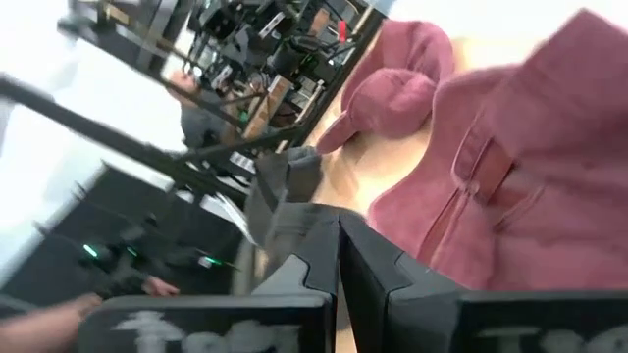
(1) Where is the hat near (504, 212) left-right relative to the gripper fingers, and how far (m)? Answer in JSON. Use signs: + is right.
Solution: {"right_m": 0.122}
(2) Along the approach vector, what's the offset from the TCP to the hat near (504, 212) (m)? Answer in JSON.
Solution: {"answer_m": 0.100}
